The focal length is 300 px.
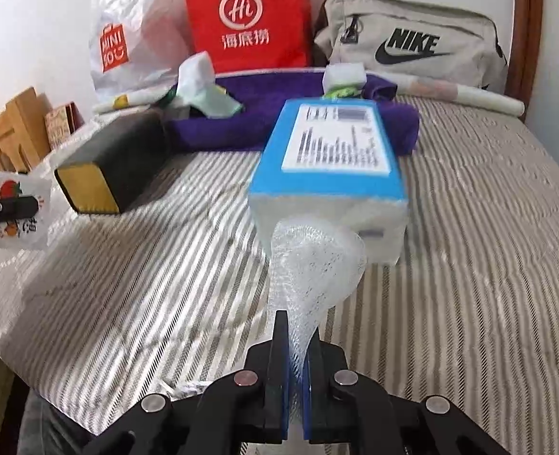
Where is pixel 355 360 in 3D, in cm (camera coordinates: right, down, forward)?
(4.1, 7.2, 14.5)

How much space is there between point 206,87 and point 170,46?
0.274m

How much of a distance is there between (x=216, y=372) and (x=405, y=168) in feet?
0.805

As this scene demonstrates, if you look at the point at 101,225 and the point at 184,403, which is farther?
the point at 101,225

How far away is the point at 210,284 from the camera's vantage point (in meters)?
0.193

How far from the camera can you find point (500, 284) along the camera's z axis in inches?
6.40

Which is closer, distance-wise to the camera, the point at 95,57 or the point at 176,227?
the point at 176,227

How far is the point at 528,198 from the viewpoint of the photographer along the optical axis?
0.226 metres

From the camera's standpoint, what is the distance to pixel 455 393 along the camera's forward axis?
0.120 m

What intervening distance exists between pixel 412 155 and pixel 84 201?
352mm

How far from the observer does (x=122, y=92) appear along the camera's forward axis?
53.6 centimetres

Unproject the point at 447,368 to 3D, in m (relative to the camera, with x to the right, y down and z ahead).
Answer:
(0.093, 0.078, 0.131)

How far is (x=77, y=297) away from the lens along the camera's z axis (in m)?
0.193

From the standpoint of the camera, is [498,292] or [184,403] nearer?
[184,403]

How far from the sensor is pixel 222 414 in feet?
0.201

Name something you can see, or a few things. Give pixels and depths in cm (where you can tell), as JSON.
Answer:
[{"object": "blue-and-white tissue pack", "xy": [330, 172], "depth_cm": 16.4}, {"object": "red paper shopping bag", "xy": [249, 14], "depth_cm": 45.1}, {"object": "folded purple towel", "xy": [261, 105], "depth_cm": 41.4}, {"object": "small white printed plastic packet", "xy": [26, 231]}]

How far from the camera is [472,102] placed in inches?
15.67

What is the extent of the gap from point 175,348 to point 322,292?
0.344 feet
